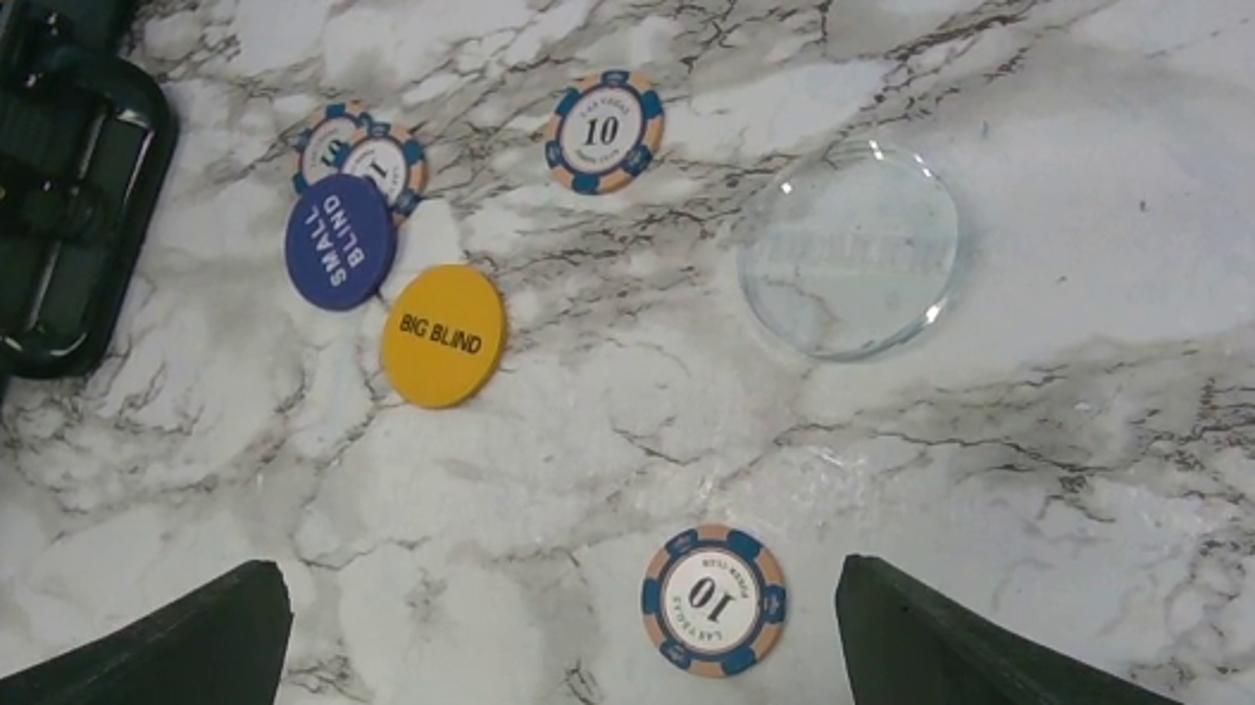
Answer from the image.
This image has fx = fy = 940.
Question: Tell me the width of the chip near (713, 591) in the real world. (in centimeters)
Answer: 4.0 cm

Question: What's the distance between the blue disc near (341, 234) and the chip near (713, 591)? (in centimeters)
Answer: 18.4 cm

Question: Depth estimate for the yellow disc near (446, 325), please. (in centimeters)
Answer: 30.3 cm

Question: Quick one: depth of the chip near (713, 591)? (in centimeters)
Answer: 24.9 cm

